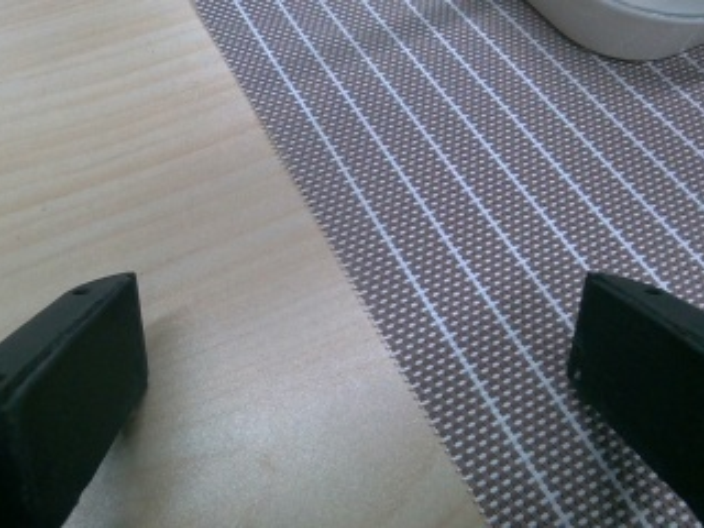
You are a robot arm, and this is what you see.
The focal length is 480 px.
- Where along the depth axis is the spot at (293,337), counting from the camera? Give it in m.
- Roughly 0.101 m
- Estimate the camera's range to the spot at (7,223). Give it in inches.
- Roughly 4.3 in
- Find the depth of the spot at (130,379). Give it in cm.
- Roughly 7.7 cm
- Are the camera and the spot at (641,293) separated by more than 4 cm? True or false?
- True
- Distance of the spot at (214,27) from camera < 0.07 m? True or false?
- False
